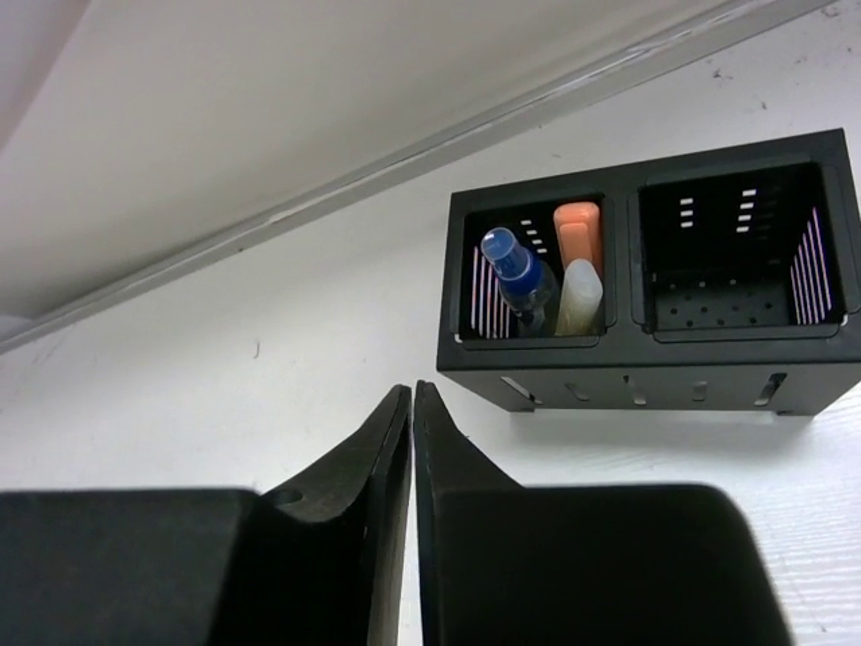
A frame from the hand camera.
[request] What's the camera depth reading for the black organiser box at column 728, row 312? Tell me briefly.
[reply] Somewhere near 0.320 meters.
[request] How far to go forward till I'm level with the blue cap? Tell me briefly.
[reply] 0.108 meters more.
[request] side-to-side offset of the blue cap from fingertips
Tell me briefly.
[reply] About 0.048 meters right, I think.
